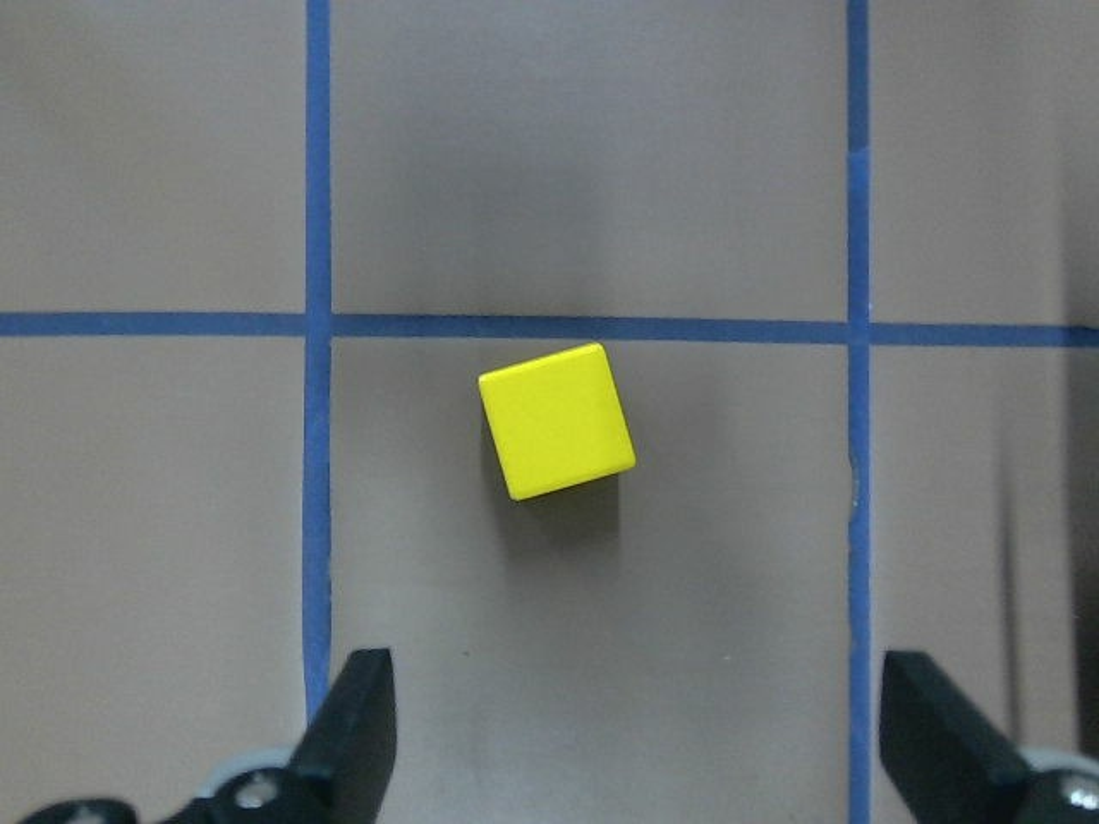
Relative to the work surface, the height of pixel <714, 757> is 0.000 m.
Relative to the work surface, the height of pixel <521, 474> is 0.043 m.
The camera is 0.337 m above the work surface.
